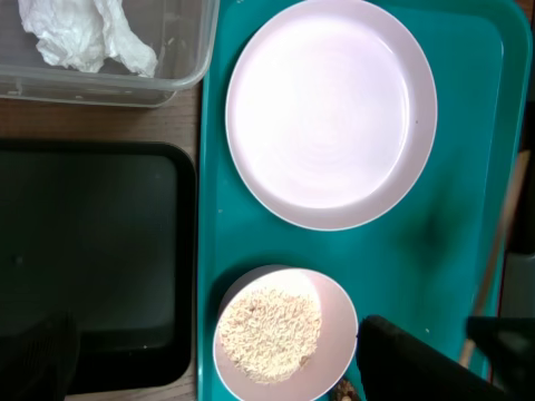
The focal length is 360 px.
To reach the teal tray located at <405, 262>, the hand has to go right.
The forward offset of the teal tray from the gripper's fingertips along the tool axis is 217 mm.
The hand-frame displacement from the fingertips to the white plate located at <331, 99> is 95 mm right, 15 mm up and 244 mm forward.
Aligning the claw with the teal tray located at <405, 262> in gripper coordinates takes 180 mm right and 134 mm down.
